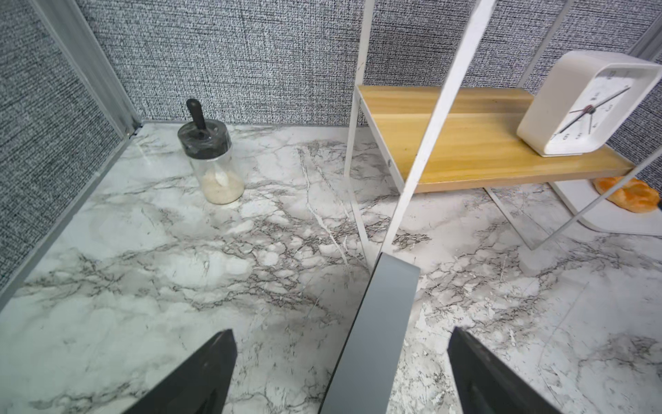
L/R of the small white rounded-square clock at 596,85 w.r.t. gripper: Right.
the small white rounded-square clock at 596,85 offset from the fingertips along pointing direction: 17.7 centimeters.
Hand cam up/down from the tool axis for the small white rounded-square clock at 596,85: Up.
